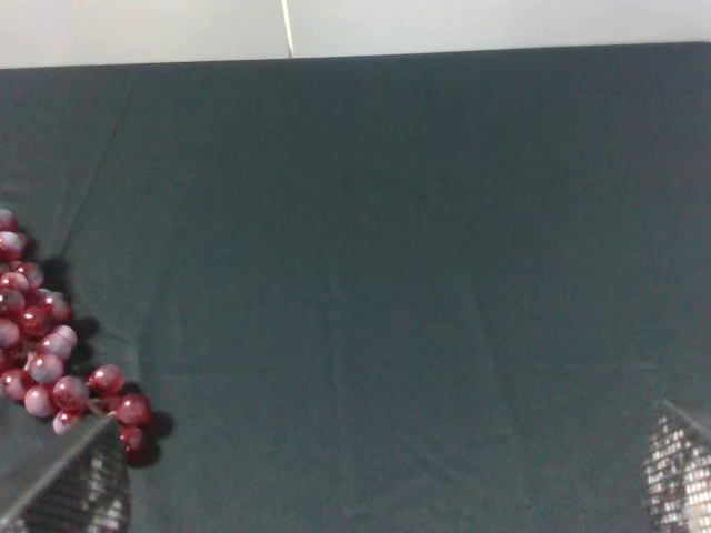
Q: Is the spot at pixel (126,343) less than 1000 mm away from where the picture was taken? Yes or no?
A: Yes
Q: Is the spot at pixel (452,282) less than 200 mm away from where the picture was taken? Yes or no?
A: No
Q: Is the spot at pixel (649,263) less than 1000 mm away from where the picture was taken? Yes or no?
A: Yes
